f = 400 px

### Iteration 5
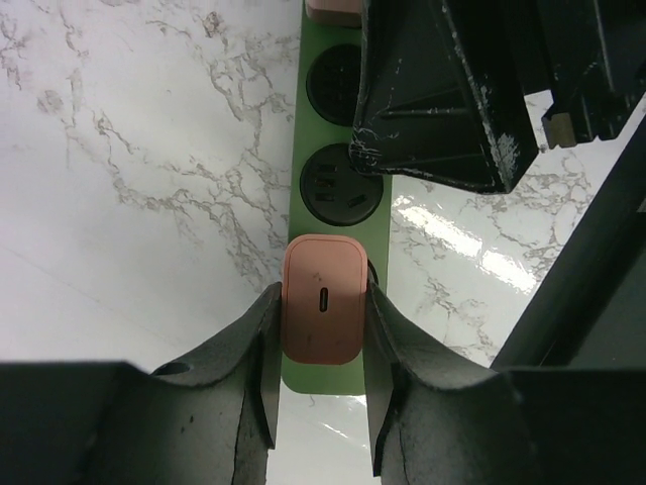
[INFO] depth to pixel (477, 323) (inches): 8.7
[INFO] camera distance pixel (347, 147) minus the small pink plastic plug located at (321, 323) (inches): 1.7
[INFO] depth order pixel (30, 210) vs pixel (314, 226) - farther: pixel (30, 210)

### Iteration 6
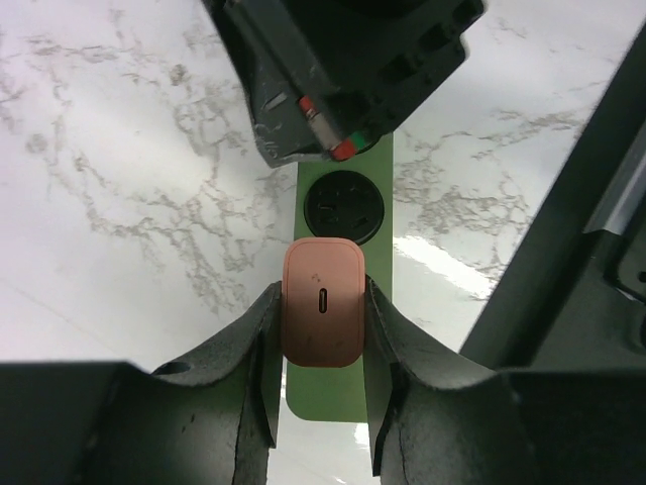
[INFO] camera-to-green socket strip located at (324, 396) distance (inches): 6.7
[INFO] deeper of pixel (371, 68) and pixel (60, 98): pixel (60, 98)
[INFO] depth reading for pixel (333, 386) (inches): 6.7

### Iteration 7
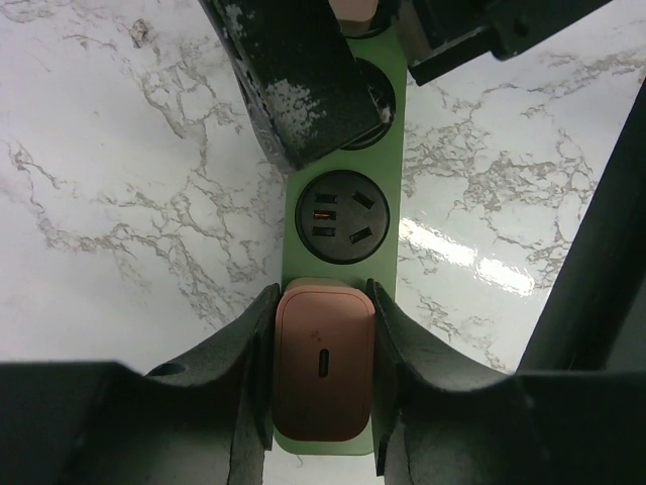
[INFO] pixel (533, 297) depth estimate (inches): 7.4
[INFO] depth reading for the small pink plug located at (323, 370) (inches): 4.3

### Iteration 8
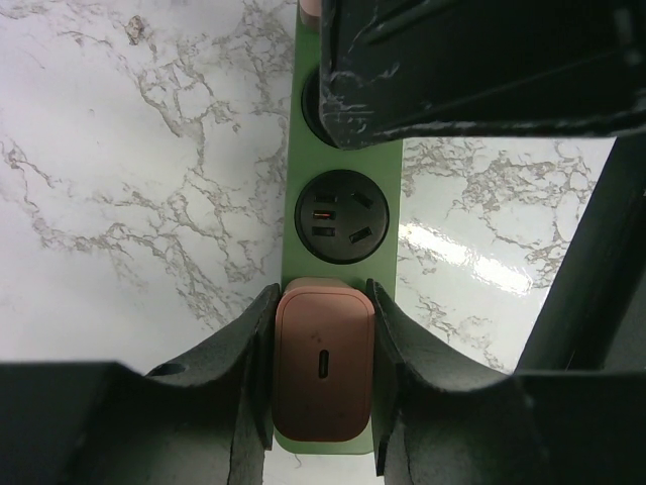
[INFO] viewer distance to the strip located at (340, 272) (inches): 6.1

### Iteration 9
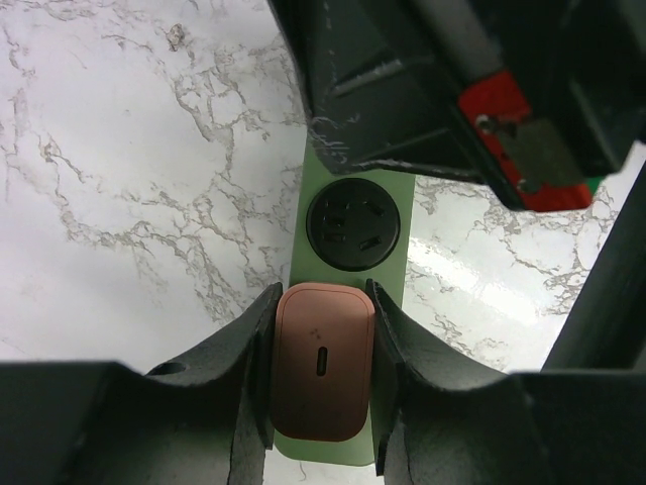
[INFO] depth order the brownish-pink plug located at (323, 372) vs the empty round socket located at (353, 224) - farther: empty round socket
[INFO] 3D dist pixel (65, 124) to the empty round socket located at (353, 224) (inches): 5.7
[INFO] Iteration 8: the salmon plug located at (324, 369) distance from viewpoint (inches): 4.3
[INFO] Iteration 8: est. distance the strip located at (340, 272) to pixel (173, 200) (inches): 3.4
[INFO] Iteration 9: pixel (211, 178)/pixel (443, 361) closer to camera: pixel (443, 361)
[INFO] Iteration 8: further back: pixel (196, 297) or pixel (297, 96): pixel (196, 297)
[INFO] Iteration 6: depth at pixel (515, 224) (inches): 9.1
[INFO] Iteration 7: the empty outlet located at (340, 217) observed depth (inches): 6.0
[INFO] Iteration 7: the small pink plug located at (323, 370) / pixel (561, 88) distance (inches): 7.0
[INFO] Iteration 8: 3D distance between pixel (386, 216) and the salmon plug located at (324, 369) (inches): 2.7
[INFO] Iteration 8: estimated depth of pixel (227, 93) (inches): 7.2
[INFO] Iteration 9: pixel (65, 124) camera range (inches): 7.2
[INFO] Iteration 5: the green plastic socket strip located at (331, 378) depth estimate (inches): 6.8
